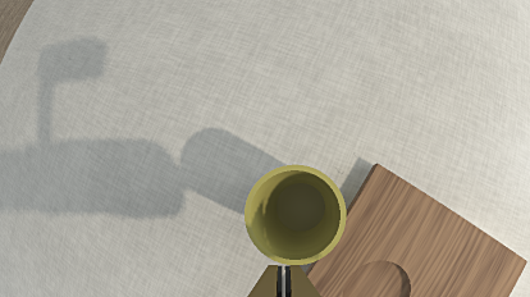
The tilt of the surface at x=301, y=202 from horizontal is 0°.
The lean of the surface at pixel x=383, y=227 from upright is 90°.
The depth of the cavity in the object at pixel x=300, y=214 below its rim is 2.9in.
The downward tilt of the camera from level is 77°.
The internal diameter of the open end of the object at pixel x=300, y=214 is 1.8in.
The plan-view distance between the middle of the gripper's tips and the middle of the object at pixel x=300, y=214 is 0.8in.
